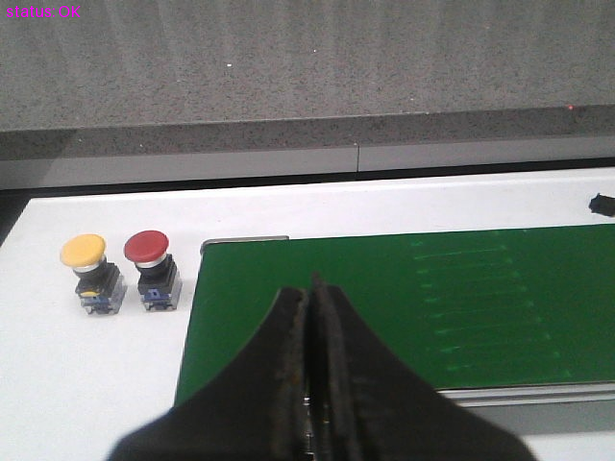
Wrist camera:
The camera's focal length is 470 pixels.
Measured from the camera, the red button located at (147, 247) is 41.8 cm away.
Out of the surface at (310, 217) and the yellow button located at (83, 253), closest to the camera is the yellow button located at (83, 253).
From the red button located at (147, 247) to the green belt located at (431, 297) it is 24.7 cm.
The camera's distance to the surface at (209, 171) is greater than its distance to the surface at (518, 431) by 24.4 cm.
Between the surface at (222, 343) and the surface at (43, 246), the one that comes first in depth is the surface at (222, 343).
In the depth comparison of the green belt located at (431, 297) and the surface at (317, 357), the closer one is the surface at (317, 357).
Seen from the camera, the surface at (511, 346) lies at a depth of 33.7 cm.
